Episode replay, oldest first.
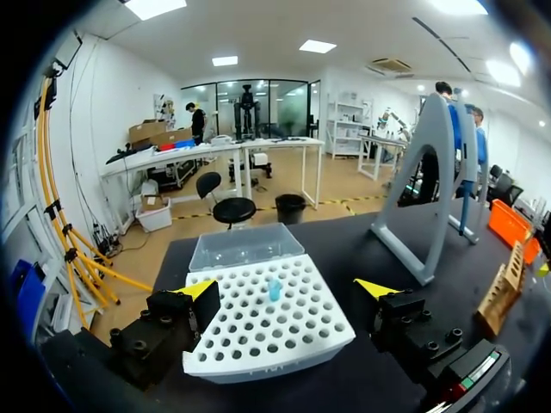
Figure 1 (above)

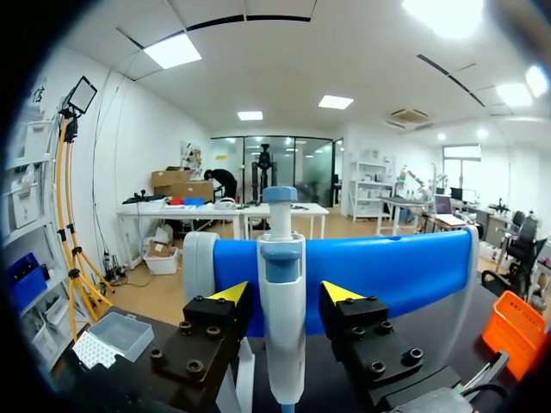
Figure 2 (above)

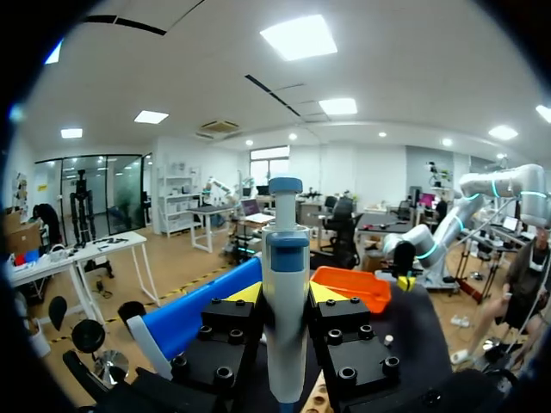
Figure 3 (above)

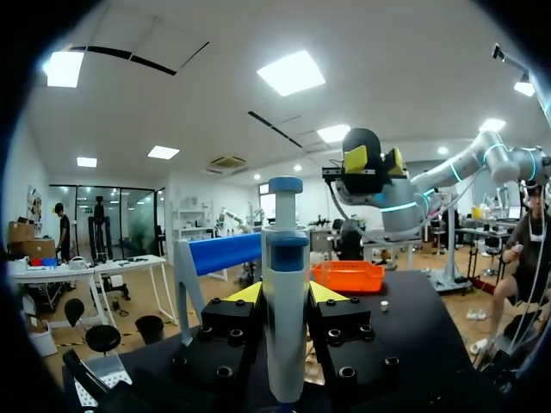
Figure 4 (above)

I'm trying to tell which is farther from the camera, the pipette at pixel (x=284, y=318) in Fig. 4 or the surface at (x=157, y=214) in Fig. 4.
surface at (x=157, y=214) in Fig. 4

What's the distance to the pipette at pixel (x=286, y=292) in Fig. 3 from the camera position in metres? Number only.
0.09

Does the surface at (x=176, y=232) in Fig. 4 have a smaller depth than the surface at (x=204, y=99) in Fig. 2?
No.

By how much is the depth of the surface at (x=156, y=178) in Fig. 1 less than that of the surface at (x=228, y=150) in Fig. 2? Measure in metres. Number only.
3.11

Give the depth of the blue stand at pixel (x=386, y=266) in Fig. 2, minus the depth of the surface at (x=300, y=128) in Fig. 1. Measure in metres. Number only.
-5.37

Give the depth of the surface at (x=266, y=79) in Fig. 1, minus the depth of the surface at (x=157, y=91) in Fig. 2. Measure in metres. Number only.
2.39

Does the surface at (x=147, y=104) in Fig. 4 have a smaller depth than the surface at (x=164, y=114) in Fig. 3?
Yes.

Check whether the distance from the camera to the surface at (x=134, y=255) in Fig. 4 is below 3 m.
No.

